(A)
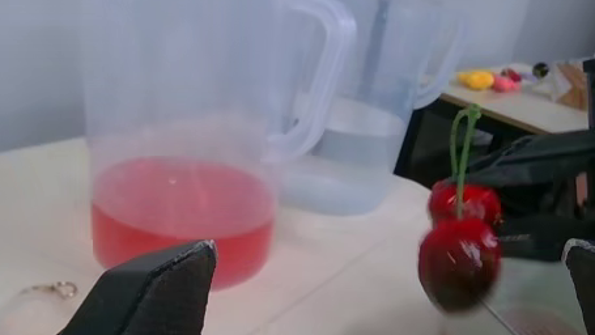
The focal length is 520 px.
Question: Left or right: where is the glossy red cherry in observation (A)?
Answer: right

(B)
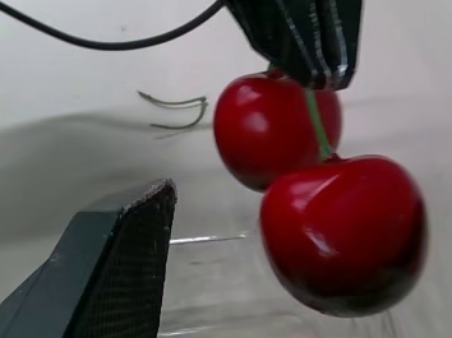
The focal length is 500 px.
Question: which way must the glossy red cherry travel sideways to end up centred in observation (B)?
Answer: left

